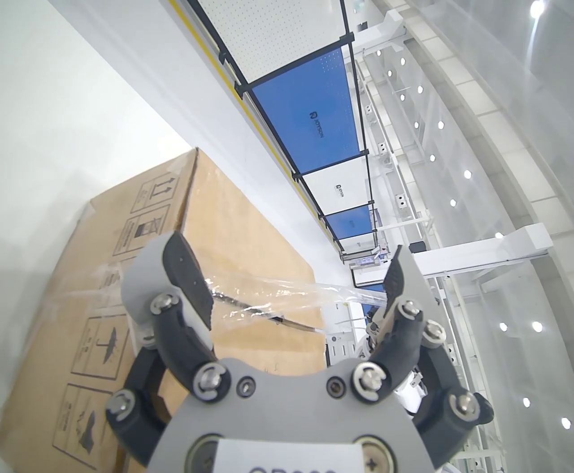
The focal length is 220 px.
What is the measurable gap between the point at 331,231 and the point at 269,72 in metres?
3.50

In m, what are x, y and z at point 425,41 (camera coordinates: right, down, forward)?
(4.399, -6.473, 6.534)

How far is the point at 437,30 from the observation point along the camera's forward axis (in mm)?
6445

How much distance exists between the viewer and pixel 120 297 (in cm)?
12.5

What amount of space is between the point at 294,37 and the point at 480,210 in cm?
727.8

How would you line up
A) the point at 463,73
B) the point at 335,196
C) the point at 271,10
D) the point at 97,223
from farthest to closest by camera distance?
the point at 463,73, the point at 335,196, the point at 271,10, the point at 97,223

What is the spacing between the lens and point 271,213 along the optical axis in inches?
89.89

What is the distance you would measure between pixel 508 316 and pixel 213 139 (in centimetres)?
871.1

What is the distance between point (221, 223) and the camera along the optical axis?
0.18 meters

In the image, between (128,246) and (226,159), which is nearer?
(128,246)

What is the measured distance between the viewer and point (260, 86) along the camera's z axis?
208.0 cm

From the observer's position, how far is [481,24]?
496.1 centimetres

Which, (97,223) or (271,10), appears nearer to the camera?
(97,223)

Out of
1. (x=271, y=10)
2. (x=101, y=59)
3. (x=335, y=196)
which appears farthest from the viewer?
(x=335, y=196)

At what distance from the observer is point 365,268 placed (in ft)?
22.93

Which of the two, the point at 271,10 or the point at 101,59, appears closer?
the point at 101,59

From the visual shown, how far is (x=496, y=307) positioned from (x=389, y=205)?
4561 millimetres

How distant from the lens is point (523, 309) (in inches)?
211.29

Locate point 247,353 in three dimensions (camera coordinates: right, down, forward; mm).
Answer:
(-33, 86, 156)

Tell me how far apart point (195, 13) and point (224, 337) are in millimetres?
2474

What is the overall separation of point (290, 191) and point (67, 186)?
2.90 meters

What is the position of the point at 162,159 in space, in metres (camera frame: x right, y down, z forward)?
(-0.211, -0.126, 0.339)

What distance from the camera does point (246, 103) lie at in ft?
7.32
